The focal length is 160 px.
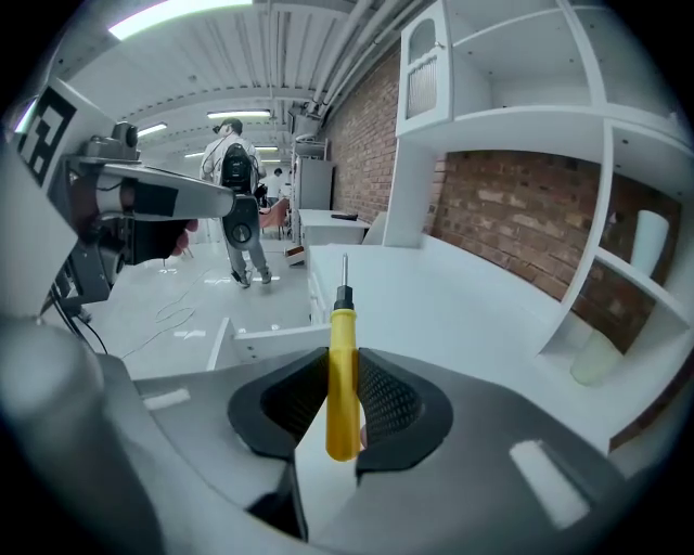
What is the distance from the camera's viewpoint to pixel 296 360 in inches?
3.60

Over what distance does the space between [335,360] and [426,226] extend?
998 millimetres

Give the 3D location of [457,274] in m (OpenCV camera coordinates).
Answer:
(0.435, -0.001, 0.587)

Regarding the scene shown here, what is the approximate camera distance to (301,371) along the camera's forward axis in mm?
83

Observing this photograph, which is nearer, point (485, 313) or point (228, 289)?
point (485, 313)

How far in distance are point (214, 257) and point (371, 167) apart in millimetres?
2809

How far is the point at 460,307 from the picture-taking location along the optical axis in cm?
38.8

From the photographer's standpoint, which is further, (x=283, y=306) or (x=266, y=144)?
(x=266, y=144)

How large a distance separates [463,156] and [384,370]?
0.97 meters

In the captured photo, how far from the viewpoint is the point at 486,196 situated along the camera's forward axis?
54.6 cm

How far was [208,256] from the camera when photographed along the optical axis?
7.827 ft

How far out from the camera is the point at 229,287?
5.600 feet

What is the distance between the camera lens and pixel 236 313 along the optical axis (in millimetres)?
1376

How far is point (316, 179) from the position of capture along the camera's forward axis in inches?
93.36

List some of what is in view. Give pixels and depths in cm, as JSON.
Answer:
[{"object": "screwdriver", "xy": [344, 326], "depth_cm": 12.3}]

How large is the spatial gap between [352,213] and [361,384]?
78.73 inches

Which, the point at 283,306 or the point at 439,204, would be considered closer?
the point at 439,204

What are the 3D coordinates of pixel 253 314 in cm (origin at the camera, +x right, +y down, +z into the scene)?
(-89.1, 37.5, 139.7)
